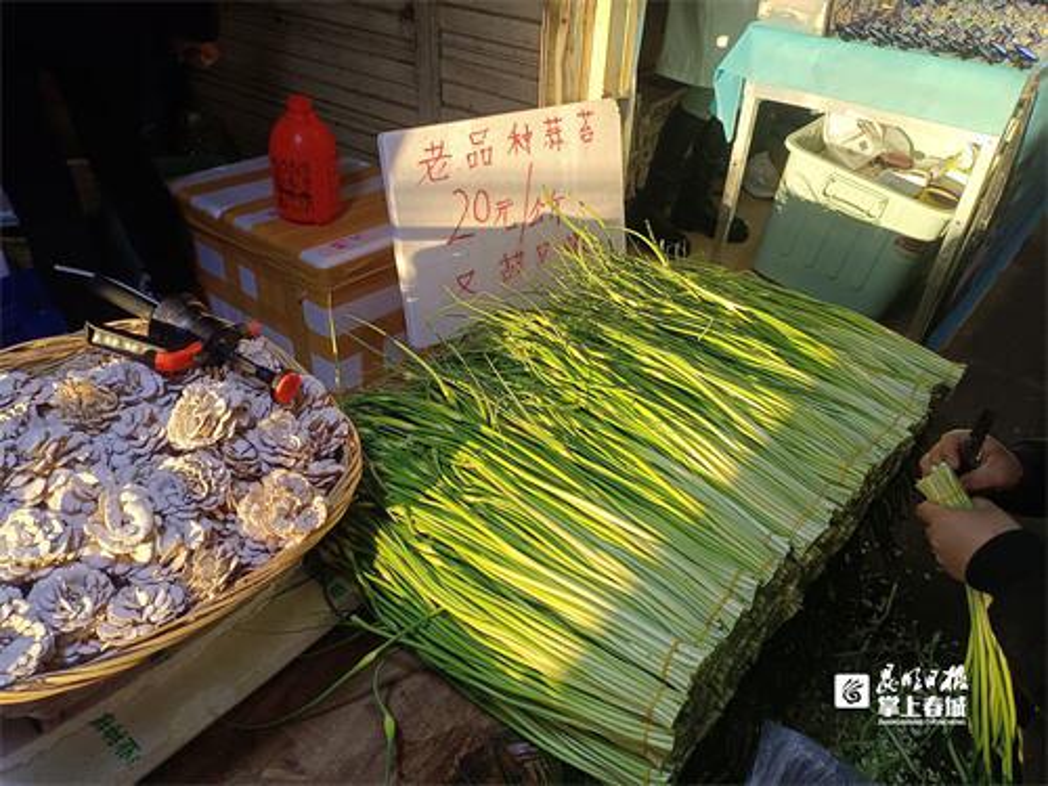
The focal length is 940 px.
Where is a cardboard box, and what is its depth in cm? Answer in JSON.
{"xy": [300, 269], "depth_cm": 136.5}
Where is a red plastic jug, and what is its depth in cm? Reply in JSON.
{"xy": [304, 164], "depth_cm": 142.0}
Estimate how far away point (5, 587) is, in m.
0.793
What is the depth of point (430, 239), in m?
1.178
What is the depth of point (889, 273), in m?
1.749
